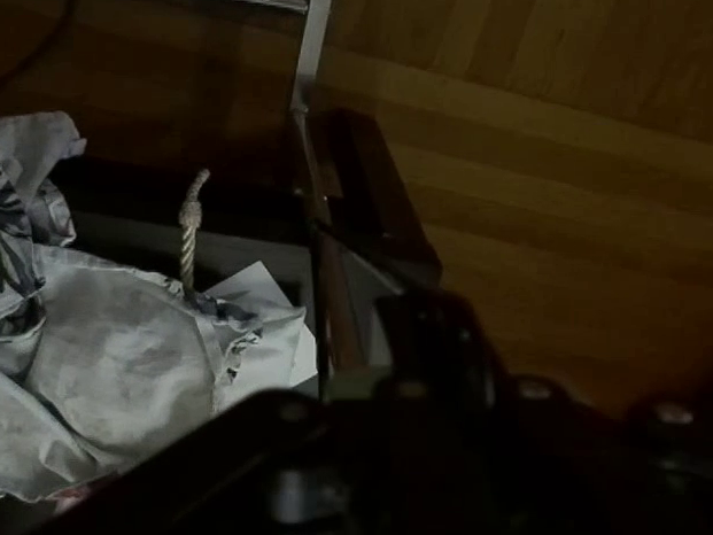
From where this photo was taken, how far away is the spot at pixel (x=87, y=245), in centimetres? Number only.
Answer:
70.0
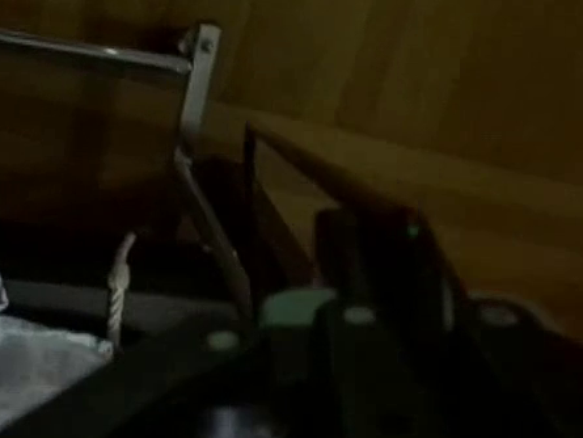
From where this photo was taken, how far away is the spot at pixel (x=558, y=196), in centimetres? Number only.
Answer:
150.9
